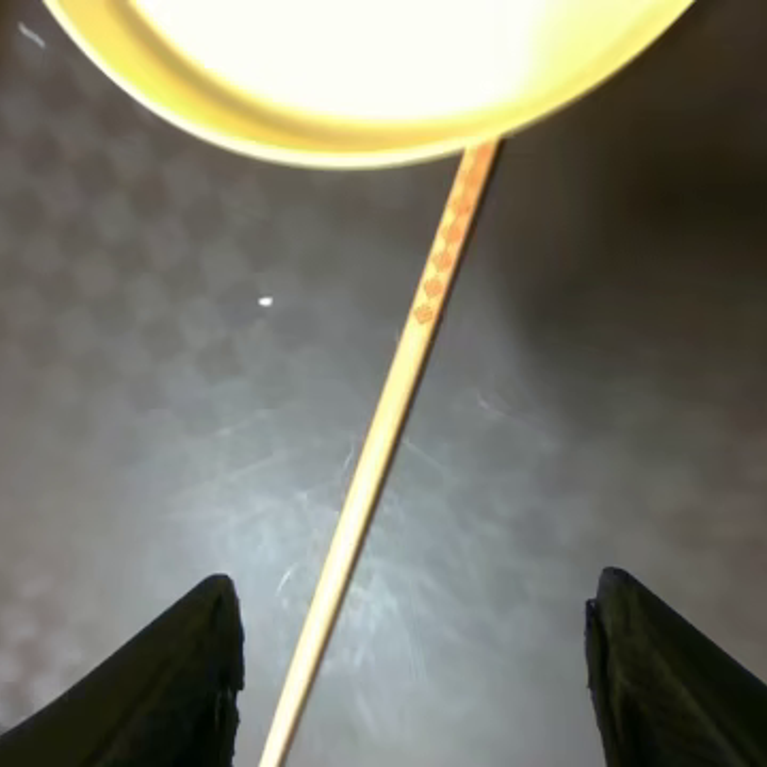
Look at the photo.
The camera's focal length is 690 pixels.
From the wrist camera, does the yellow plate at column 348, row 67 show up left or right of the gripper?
left
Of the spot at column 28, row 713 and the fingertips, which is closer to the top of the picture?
The fingertips.
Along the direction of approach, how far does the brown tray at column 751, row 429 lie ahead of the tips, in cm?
8.1
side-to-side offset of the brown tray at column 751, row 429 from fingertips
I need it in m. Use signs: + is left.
-0.087
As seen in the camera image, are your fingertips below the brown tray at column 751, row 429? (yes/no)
Yes.
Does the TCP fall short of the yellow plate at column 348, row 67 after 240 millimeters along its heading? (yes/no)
No.
